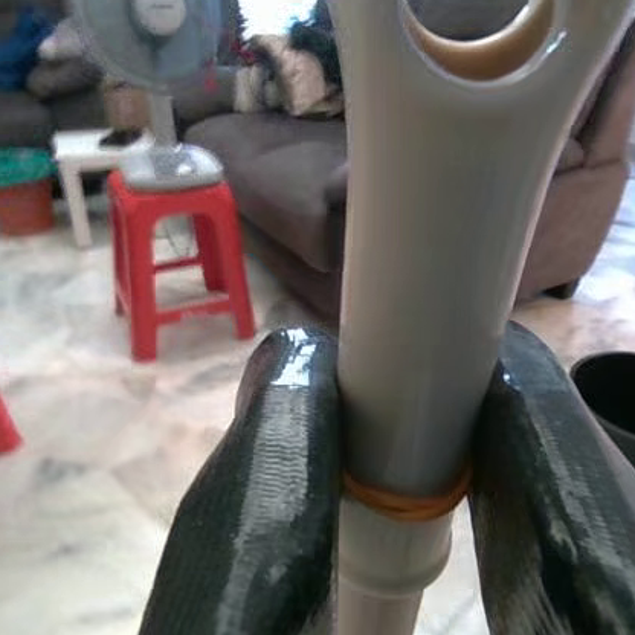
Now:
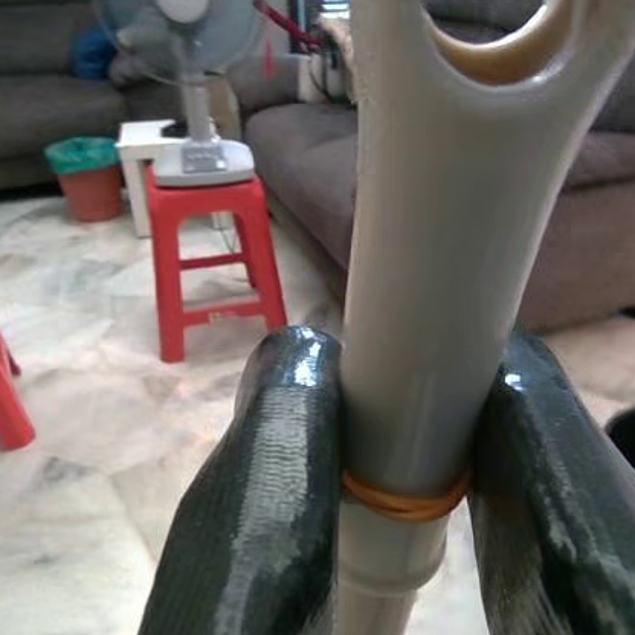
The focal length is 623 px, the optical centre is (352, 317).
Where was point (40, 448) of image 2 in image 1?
[30, 450]
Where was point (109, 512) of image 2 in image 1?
[118, 501]
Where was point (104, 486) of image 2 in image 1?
[107, 478]
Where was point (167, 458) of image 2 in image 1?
[164, 449]
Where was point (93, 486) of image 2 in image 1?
[97, 479]
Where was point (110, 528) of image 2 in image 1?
[124, 516]
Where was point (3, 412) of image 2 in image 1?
out of view
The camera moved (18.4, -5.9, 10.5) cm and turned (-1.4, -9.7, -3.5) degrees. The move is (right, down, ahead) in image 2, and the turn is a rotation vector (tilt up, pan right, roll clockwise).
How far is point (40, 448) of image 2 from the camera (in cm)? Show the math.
In image 1: (30, 450)
Lens distortion: small
Corrected for the turn = (30, 450) rotated by (1.4, 9.7, 3.5) degrees = (149, 410)
Disparity in x = 149 - 40 = 109 px
Pixels from centre = 149 - 352 = -203 px
Depth = (focal length * move right - pixels from centre * move ahead) / disparity = (623 * 18.4 - (-203) * 10.5) / 109 = (11463.2 - (-2131.5)) / 109 = 13594.7 / 109 = 124.7 cm
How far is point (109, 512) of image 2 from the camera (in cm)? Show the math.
In image 1: (118, 501)
Lens distortion: small
Corrected for the turn = (118, 501) rotated by (1.4, 9.7, 3.5) degrees = (224, 466)
Disparity in x = 224 - 109 = 115 px
Pixels from centre = 224 - 352 = -128 px
Depth = (focal length * move right - pixels from centre * move ahead) / disparity = (623 * 18.4 - (-128) * 10.5) / 115 = (11463.2 - (-1344)) / 115 = 12807.2 / 115 = 111.4 cm
